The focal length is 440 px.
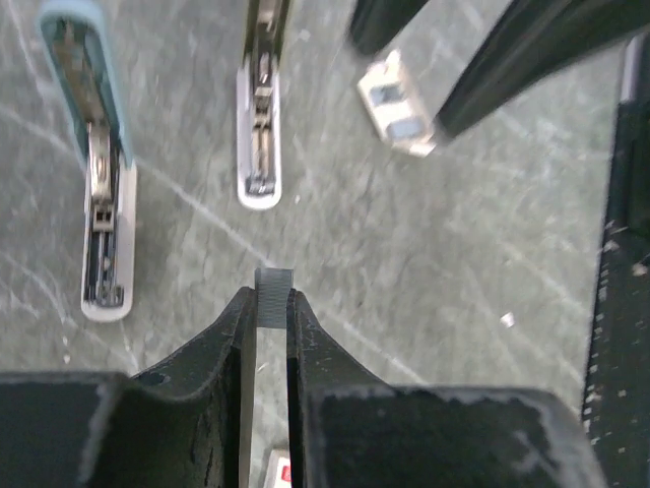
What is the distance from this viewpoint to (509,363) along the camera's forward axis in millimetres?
333

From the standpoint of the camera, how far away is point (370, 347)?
12.07 inches

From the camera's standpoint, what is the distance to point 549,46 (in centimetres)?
10.3

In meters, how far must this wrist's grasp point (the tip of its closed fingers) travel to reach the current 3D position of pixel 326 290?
0.16

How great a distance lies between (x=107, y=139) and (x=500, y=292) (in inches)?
11.44

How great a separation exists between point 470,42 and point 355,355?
0.27 m

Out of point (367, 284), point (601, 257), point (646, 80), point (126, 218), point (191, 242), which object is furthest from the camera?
point (646, 80)

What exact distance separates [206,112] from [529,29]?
9.71 inches

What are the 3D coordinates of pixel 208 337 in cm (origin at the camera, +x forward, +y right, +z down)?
(9.9, -2.7, 2.1)

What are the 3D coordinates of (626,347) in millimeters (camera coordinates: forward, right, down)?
(360, 237, 81)

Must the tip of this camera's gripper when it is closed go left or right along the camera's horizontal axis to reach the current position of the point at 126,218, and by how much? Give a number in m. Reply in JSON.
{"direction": "left", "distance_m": 0.106}

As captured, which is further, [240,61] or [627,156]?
[627,156]

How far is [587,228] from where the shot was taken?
373 millimetres

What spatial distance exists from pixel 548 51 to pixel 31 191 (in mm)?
287

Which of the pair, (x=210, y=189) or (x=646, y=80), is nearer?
(x=210, y=189)

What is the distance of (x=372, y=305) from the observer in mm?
312

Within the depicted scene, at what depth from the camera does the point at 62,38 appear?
0.605ft

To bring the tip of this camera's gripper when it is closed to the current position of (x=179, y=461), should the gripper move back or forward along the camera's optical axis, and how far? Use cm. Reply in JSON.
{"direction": "back", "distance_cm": 9.8}

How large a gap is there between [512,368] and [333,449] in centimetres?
34.0

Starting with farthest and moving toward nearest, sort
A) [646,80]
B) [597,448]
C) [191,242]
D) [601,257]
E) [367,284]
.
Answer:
[646,80], [601,257], [597,448], [367,284], [191,242]

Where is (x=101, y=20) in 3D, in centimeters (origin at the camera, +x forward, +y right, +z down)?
(18.7, -10.0, -9.9)

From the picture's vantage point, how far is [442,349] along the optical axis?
1.053ft

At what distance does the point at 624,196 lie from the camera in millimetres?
384

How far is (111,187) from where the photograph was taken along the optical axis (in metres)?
0.25

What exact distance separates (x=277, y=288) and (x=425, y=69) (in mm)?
279

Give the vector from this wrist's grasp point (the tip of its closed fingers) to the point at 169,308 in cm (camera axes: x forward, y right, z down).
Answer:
(12.7, -8.3, 2.3)

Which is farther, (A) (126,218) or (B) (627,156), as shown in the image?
(B) (627,156)
